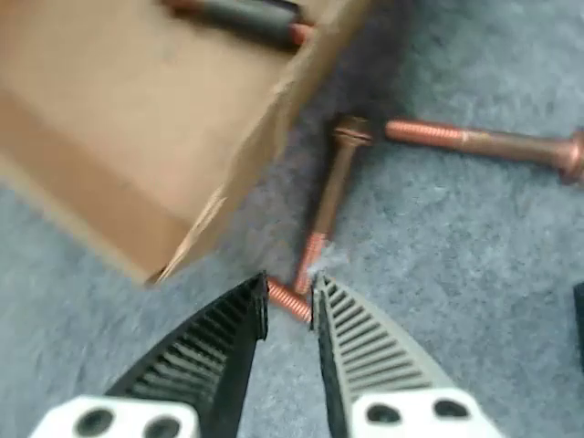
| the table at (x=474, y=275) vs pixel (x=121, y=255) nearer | pixel (x=121, y=255) |
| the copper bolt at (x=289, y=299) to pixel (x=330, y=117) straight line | 3.1 inches |
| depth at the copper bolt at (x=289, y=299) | 6.9 inches |
